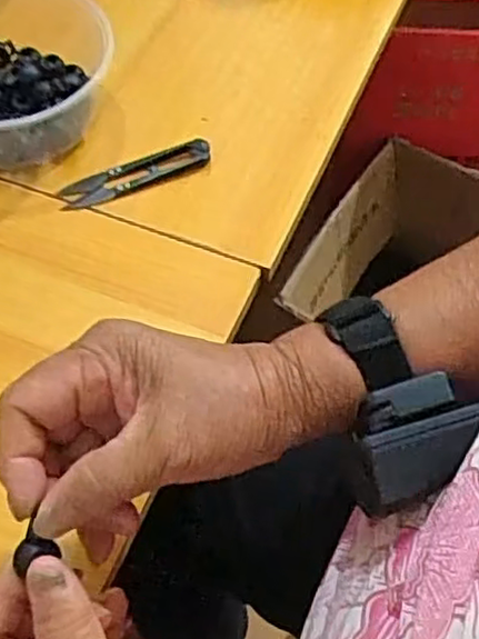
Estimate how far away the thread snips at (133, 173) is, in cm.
49.1
